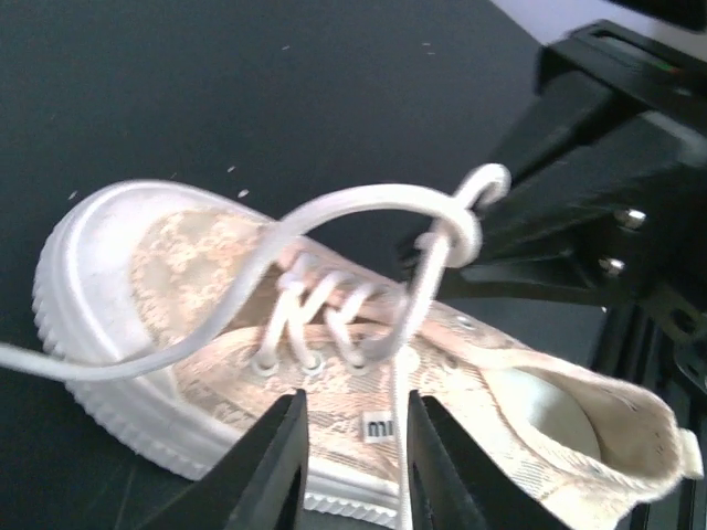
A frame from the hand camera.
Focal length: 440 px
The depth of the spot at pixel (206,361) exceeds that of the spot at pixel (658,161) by 34 millimetres.
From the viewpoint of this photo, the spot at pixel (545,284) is 142 millimetres away.
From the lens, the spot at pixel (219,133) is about 254 millimetres away.
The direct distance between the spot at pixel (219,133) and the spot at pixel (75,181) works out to 83 millimetres.
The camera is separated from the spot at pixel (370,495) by 144 millimetres.
